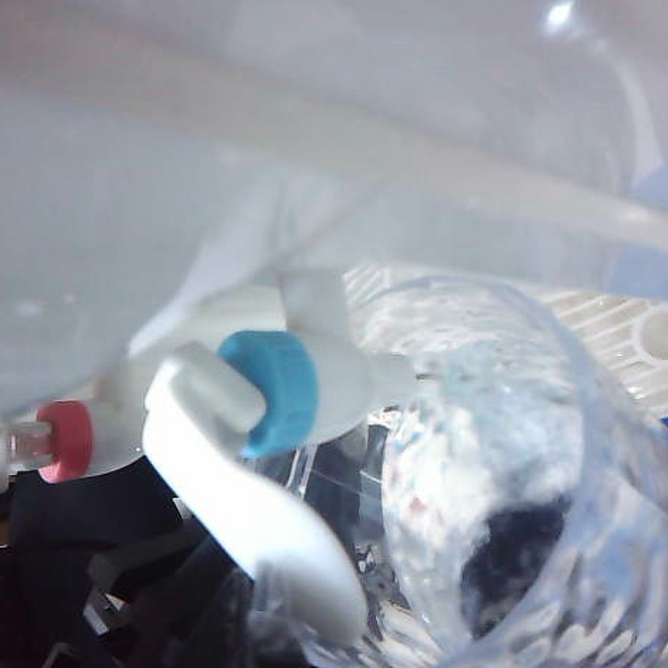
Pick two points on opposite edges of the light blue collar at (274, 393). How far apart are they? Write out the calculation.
True size ≈ 2.4 cm
Edge pixels: (259, 331), (289, 449)
Apparent size = sqrt((289 - 259)^2 + (449 - 331)^2) = 122 px
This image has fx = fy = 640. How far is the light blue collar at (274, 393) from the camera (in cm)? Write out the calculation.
Distance from the camera = focal length * true size / apparent size = 640 * 2.4 / 122 = 12.6 cm
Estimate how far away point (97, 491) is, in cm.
101.5
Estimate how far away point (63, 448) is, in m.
0.199
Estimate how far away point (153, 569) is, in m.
0.176
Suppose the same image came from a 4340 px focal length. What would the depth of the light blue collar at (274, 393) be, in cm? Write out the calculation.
Distance from the camera = focal length * true size / apparent size = 4340 * 2.4 / 122 = 85.4 cm
